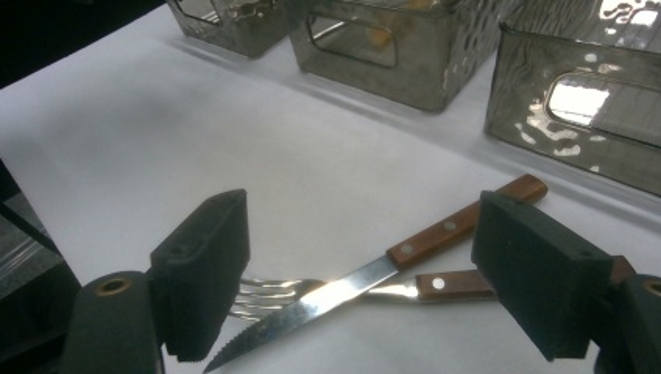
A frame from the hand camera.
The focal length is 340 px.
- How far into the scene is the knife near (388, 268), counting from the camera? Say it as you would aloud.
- eighteen centimetres
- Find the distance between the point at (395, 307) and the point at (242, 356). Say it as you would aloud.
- eight centimetres
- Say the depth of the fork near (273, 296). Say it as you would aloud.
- nineteen centimetres
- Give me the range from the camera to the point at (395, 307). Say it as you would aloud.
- seventeen centimetres
